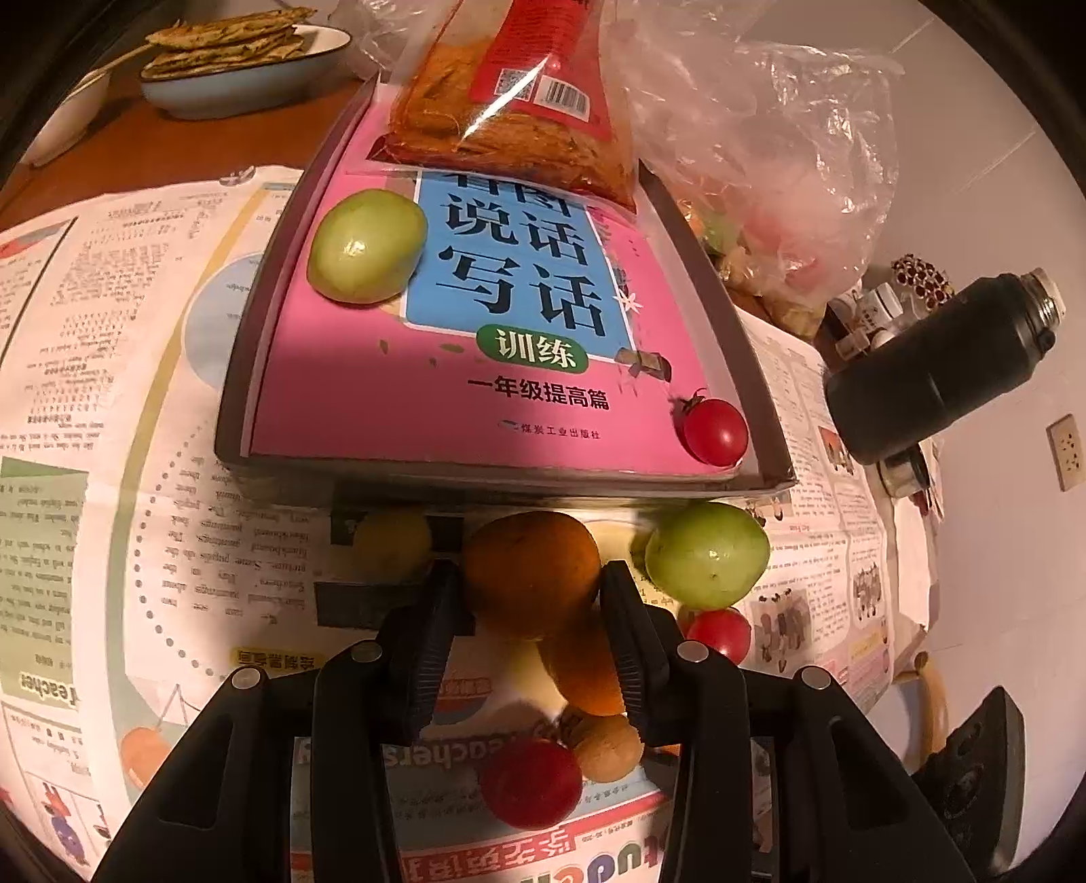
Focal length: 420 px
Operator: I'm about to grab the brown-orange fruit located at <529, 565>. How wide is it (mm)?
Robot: About 35 mm
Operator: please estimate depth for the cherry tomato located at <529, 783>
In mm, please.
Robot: About 93 mm
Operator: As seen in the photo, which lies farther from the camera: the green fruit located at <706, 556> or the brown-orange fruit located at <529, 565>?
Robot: The green fruit
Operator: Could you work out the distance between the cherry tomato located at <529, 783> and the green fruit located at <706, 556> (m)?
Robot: About 0.095 m
